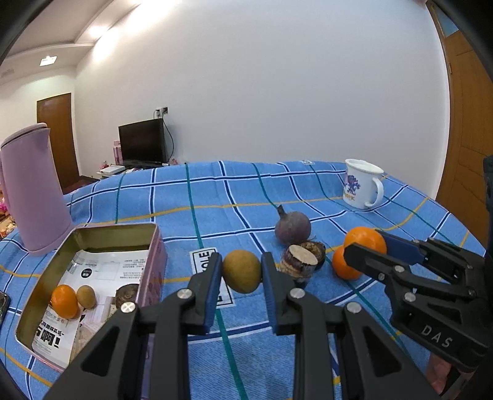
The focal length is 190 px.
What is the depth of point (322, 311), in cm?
6.5
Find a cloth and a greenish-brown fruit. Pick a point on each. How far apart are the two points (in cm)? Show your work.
Cloth: at (240, 360), depth ≈ 12.0 cm
Greenish-brown fruit: at (242, 271), depth ≈ 10.8 cm
Gap across the image ≈ 8.8 cm
Depth gap = 12.0 - 10.8 = 1.2 cm
Straight-line distance = sqrt(gap across the image^2 + depth gap^2) = sqrt(8.8^2 + 1.2^2) = 8.9 cm
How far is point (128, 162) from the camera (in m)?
1.869
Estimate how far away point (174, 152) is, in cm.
172.6
